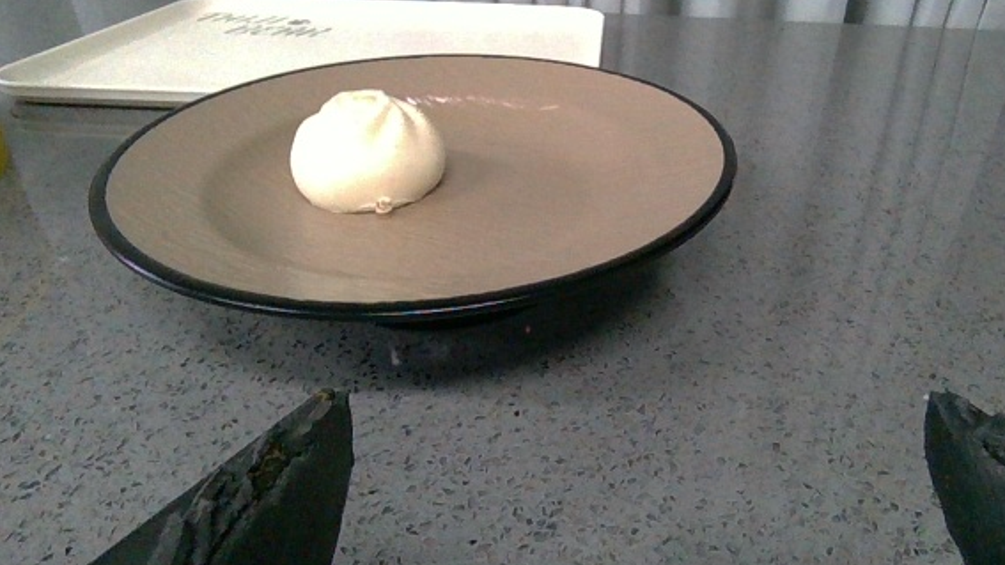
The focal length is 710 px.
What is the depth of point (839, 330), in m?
0.244
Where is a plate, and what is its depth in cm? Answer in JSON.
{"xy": [584, 174], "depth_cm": 29.2}
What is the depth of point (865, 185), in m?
0.350
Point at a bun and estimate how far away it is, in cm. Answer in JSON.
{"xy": [367, 149], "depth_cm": 24.8}
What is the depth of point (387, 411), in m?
0.205
